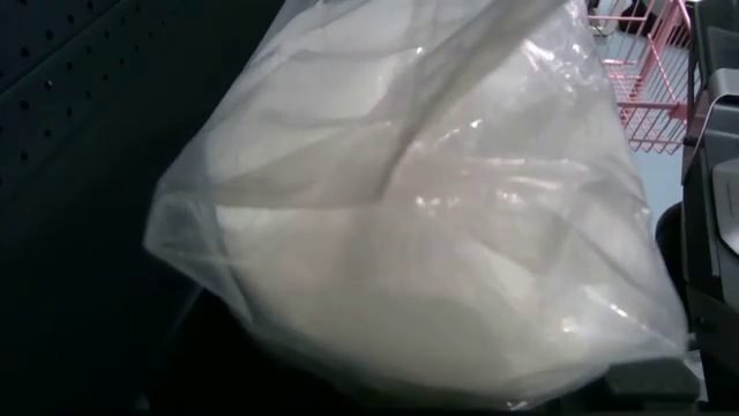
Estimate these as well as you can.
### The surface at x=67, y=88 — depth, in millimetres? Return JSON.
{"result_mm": 296}

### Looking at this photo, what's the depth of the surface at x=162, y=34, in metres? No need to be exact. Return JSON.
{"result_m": 0.39}

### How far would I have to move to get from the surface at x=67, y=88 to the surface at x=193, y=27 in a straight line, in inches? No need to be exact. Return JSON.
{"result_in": 7}

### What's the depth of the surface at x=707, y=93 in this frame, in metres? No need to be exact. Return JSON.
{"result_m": 0.40}

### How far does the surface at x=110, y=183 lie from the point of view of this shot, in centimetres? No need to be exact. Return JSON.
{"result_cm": 31}

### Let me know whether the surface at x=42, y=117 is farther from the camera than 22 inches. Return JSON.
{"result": false}

